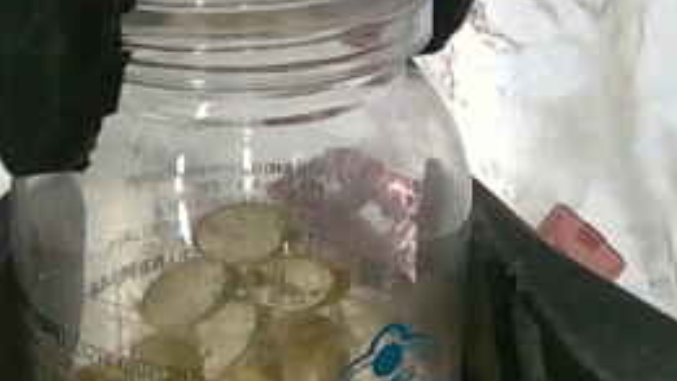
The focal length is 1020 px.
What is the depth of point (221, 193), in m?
0.093
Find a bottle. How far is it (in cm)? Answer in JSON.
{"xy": [245, 286], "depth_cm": 9.3}
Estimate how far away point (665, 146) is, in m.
0.380
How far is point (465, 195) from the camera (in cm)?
11.2
